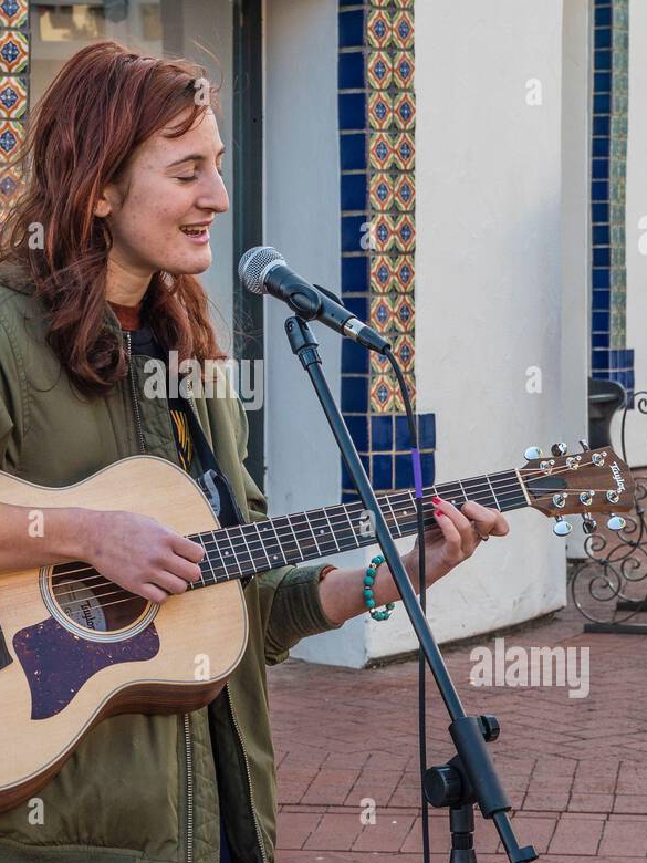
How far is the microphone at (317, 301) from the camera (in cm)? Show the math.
Edges: (249, 250), (385, 355)
Real size across the view ≈ 23.8 cm
Apparent size = √((385 − 249)² + (355 − 250)²) = 172 px
Focal length ≈ 1920 px
Depth = focal length × real size / apparent size = 1920 × 23.8 / 172 = 265.7 cm
